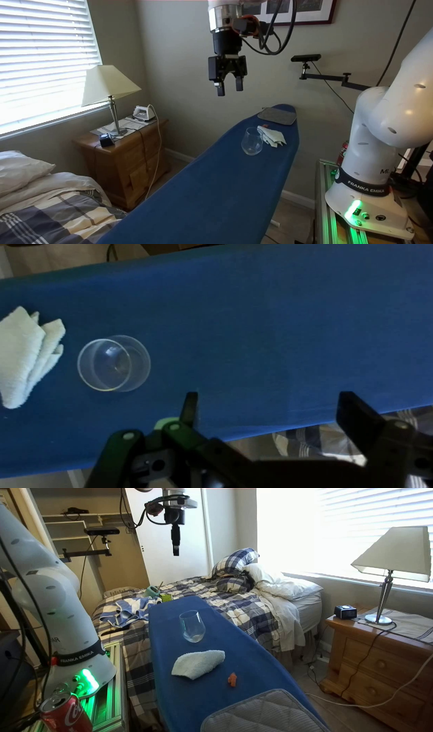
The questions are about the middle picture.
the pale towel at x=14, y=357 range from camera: 41.9 cm
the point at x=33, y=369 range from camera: 43.4 cm
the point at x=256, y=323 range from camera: 46.0 cm
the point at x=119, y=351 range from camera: 45.4 cm
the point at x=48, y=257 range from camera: 128.3 cm
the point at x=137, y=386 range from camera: 43.7 cm
